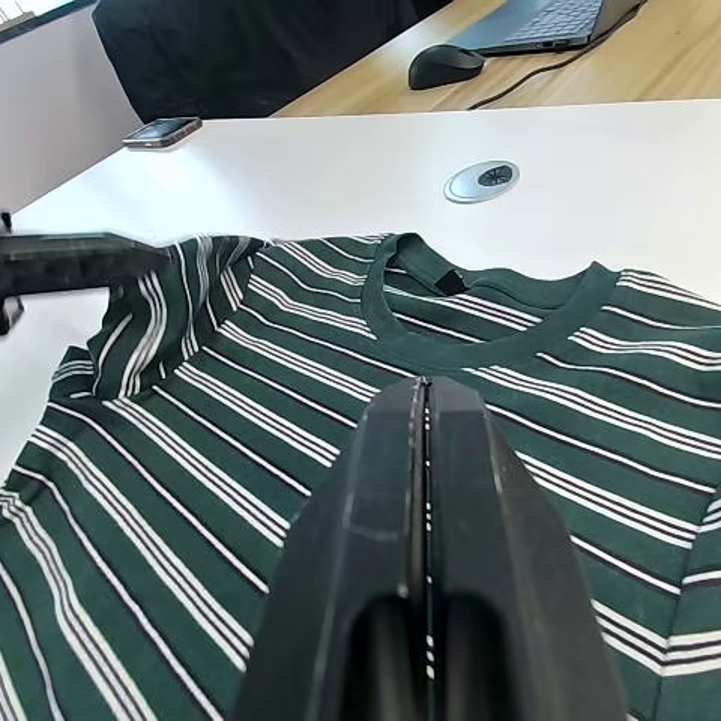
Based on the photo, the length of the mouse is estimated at ninety millimetres.
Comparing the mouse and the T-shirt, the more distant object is the mouse.
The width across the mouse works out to forty-four millimetres.
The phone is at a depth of seven hundred thirty-nine millimetres.
